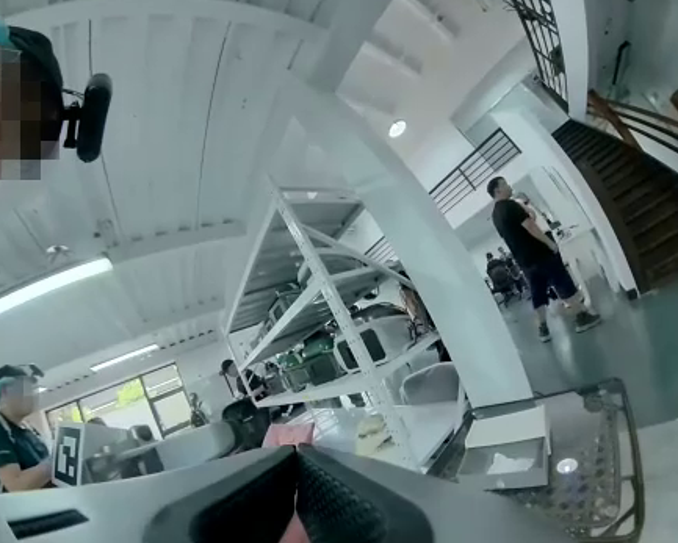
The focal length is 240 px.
[request] Can you see whether the spot at (321,144) or the spot at (475,409) is farther from the camera? Format: JSON
[reply] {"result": "spot at (321,144)"}
[request] Can you see whether the spot at (447,463) or the spot at (126,285) is farther from the camera? Format: JSON
[reply] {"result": "spot at (126,285)"}
[request] Can you see whether the spot at (288,146) or the spot at (190,354) is farther from the camera? Format: JSON
[reply] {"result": "spot at (190,354)"}
[request] Can you tell how far the spot at (335,413) is from the camera, in meters? Format: JSON
[reply] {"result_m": 1.77}
[request] What's the length of the vector from the spot at (126,285) to the spot at (475,409), in meters? Format: JSON
[reply] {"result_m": 3.15}
